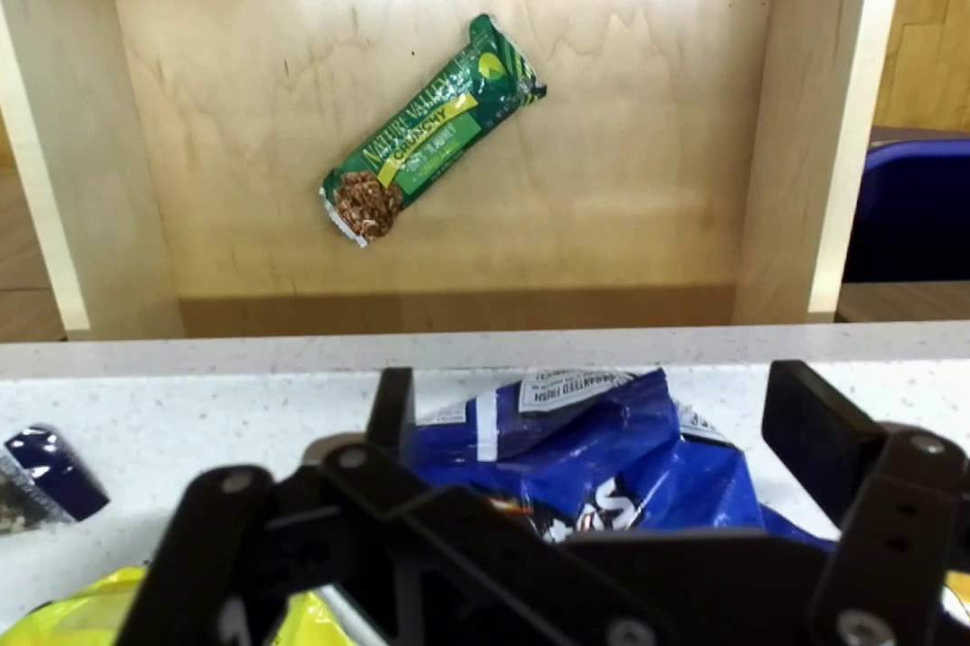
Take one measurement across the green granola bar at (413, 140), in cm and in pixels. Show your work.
Real span: about 13.6 cm
Opposite edges: (329, 215), (518, 48)
Span in pixels = sqrt((518 - 329)^2 + (215 - 48)^2) = 252 px
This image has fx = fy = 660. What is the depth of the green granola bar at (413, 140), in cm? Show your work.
Distance from the camera = focal length * real span / span in pixels = 660 * 13.6 / 252 = 35.6 cm
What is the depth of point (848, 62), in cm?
26.8
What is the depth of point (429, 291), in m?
0.40
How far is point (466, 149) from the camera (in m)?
0.36
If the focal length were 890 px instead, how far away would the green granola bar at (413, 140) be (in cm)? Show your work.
Distance from the camera = focal length * real span / span in pixels = 890 * 13.6 / 252 = 48.0 cm
